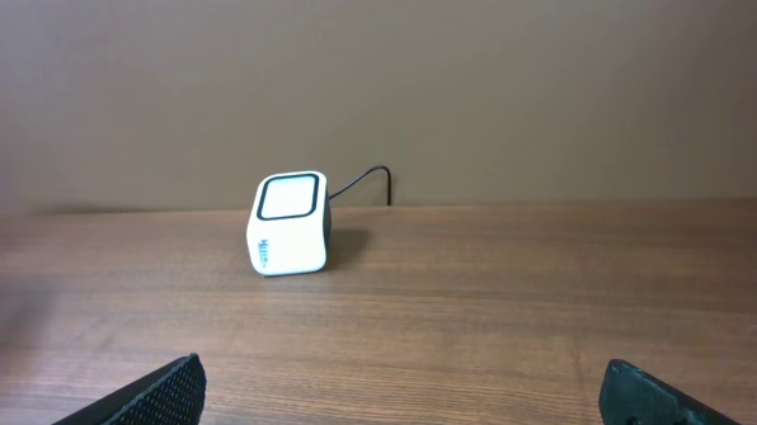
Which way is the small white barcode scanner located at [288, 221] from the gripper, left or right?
left
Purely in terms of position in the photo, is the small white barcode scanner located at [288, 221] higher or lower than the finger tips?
higher
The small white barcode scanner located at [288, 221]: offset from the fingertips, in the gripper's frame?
13.3 cm left, 11.9 cm down, 35.9 cm forward
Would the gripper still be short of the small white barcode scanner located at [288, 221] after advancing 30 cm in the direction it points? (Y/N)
Y
